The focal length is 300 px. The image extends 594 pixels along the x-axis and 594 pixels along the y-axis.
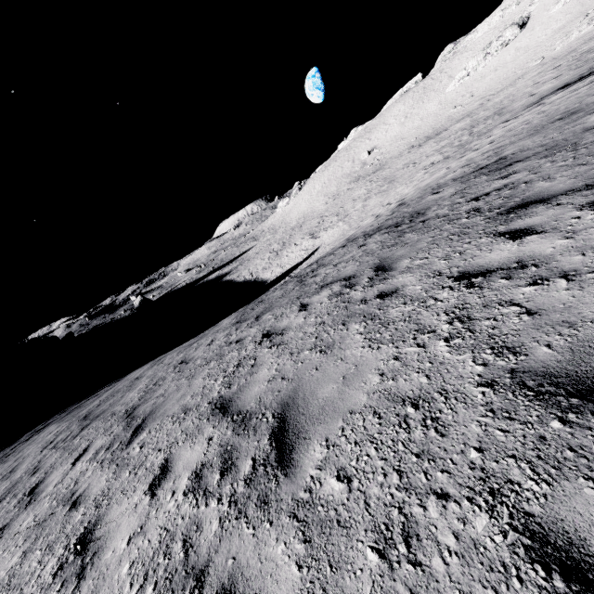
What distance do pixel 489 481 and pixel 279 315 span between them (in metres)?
5.97

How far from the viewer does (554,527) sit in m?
1.45

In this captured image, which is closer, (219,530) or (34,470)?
(219,530)

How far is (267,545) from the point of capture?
2197 millimetres

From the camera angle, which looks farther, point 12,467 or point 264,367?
point 12,467

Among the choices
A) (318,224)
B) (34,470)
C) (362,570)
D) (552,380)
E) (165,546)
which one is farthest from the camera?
(318,224)

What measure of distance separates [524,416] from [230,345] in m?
6.54

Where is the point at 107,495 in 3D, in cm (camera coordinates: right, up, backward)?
(-269, -281, -421)

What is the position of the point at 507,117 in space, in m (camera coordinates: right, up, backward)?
(16.14, 13.78, -22.80)

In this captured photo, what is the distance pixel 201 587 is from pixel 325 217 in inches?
2023

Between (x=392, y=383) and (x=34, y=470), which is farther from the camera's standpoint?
(x=34, y=470)

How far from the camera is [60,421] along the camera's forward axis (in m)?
12.4

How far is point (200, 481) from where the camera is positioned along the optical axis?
3.27 m

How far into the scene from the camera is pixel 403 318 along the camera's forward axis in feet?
12.9

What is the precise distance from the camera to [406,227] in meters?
8.34

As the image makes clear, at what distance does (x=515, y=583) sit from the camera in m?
1.37

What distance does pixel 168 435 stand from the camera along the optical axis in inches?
187

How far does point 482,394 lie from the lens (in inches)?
90.2

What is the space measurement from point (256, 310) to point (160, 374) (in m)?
3.67

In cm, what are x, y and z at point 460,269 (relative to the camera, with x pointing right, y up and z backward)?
(232, 39, -420)

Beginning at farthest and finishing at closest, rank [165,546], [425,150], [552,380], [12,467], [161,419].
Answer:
[425,150] → [12,467] → [161,419] → [165,546] → [552,380]

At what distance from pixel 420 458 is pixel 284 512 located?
115cm

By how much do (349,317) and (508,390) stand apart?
2800 mm
